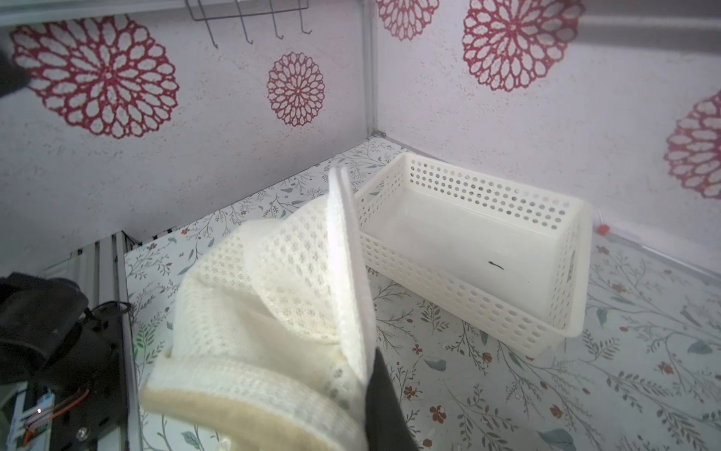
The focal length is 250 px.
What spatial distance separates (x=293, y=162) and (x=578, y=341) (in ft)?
2.376

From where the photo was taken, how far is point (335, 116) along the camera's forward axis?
0.790 m

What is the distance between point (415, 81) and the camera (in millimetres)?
689

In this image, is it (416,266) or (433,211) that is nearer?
(416,266)

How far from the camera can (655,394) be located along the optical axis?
28.5 centimetres

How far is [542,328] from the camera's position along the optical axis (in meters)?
0.279

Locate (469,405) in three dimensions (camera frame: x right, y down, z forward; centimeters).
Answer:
(13.0, 19.9, 29.2)

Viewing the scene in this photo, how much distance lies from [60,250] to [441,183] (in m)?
0.809

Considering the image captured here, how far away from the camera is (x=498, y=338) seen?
0.337 m

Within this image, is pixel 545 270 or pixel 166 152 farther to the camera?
pixel 166 152

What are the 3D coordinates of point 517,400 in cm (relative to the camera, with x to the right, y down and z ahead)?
(18.5, 19.4, 29.1)

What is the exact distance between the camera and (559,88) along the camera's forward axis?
466 millimetres

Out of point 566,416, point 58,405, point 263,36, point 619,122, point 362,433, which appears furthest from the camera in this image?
point 263,36

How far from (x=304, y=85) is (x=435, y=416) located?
0.717 m

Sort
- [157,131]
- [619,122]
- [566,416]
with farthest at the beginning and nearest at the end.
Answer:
[157,131] → [619,122] → [566,416]

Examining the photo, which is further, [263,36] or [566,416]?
[263,36]

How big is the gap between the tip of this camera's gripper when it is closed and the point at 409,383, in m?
0.265

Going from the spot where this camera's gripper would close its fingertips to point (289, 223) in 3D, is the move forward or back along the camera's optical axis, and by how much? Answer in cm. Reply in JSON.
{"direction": "forward", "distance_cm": 2.3}

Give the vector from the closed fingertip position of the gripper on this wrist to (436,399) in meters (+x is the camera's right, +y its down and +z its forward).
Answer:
(0.093, 0.147, 0.203)

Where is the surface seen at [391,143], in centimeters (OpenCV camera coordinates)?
(10.4, -22.6, 78.5)

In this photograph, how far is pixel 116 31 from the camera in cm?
43.5

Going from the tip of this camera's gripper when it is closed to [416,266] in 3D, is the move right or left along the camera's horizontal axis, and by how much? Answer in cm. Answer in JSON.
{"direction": "right", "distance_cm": 8.3}

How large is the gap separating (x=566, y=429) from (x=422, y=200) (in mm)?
393

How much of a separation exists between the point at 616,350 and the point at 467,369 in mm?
192

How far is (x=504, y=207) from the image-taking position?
1.581 ft

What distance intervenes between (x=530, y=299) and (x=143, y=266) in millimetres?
685

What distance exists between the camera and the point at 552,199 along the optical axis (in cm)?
42.8
